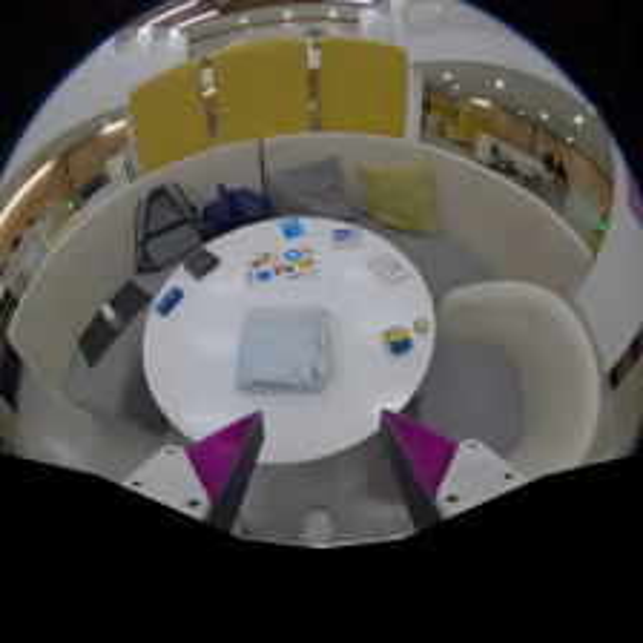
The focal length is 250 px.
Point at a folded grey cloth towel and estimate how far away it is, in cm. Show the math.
Location: (285, 351)
Edges: (239, 350), (328, 350)
Span in pixels = 328 − 239 = 89 px
Actual span ≈ 18.9 cm
Depth = focal length × actual span ÷ span in pixels = 250 × 18.9 ÷ 89 = 53.1 cm
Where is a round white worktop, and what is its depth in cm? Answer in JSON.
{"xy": [202, 360], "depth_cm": 54.6}
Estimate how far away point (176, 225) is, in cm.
113.9
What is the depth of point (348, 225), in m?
0.86
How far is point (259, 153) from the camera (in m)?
1.21
